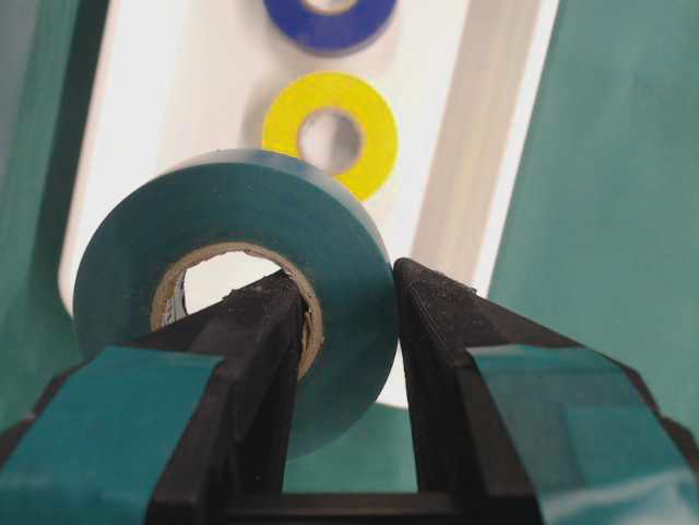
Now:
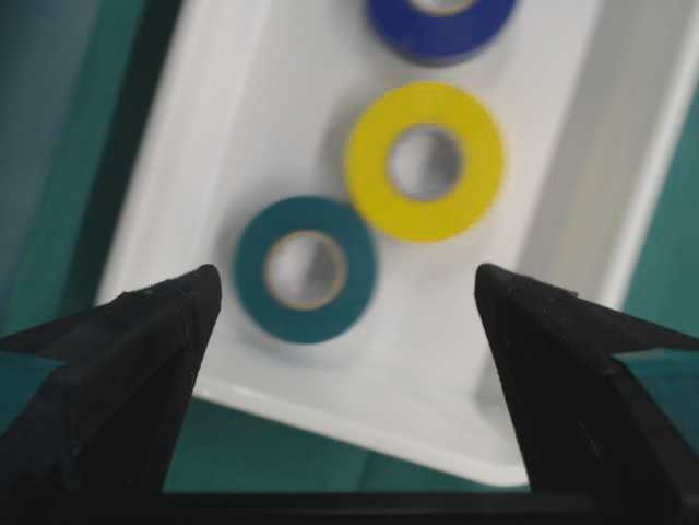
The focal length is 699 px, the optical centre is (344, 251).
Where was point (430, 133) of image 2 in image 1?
[333, 115]
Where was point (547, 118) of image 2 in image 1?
[433, 94]
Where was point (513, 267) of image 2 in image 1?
[415, 223]
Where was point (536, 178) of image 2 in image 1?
[428, 146]
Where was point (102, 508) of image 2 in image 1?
on the gripper
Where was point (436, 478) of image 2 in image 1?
hidden
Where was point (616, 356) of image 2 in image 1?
on the gripper
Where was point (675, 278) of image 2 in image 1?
[550, 222]
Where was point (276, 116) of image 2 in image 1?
[201, 109]
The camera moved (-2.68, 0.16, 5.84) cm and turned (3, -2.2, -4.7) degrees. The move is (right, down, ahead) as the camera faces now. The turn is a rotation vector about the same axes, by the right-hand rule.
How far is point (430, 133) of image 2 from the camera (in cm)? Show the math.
Match in image 1: (333, 115)
Lens distortion: small
With the camera's turn undone = (333, 115) rotated by (-3, 2.2, 4.7) degrees = (369, 153)
Parallax in x = 369 - 430 = -61 px
Pixels from centre = 369 - 344 = 25 px
Depth = (focal length * move right - pixels from centre * move ahead) / parallax = (699 * (-2.68) - 25 * 5.84) / (-61) = (-1873.32 - 146) / (-61) = -2019.32 / (-61) = 33.1 cm
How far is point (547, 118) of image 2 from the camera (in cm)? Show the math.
Match in image 1: (433, 94)
Lens distortion: small
With the camera's turn undone = (433, 94) rotated by (-3, 2.2, 4.7) degrees = (470, 140)
Parallax in x = 470 - 547 = -77 px
Pixels from centre = 470 - 344 = 126 px
Depth = (focal length * move right - pixels from centre * move ahead) / parallax = (699 * (-2.68) - 126 * 5.84) / (-77) = (-1873.32 - 735.84) / (-77) = -2609.16 / (-77) = 33.9 cm
